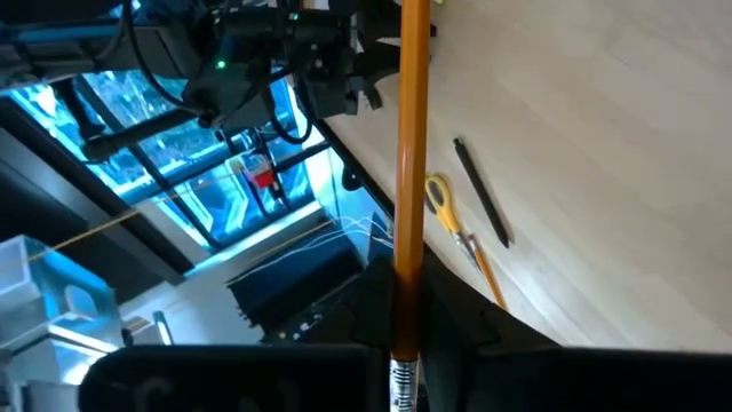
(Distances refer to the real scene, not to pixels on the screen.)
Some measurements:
Straight-line distance, pixel (x=271, y=277) to pixel (x=482, y=315): 16ft.
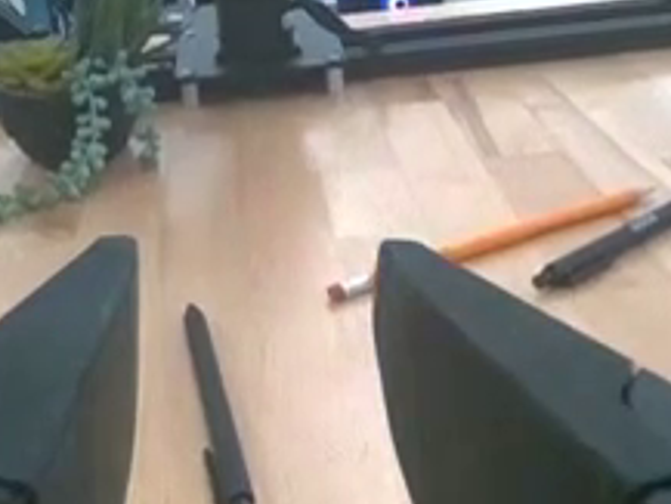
Straight-line distance, pixel (x=10, y=369) to pixel (x=539, y=146): 2ft.
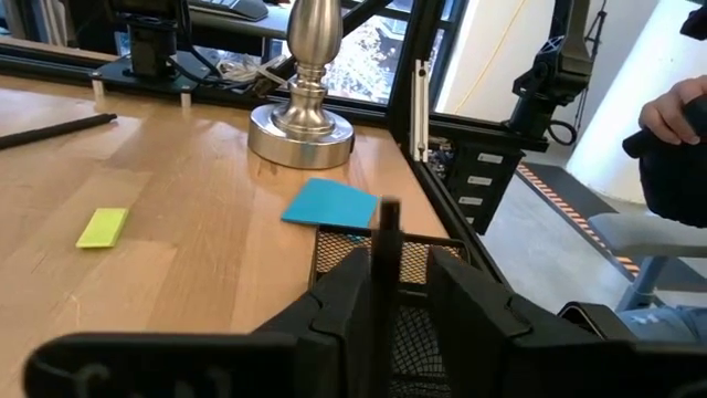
Straight-line distance, pixel (x=84, y=18) to pixel (x=150, y=149): 2ft.
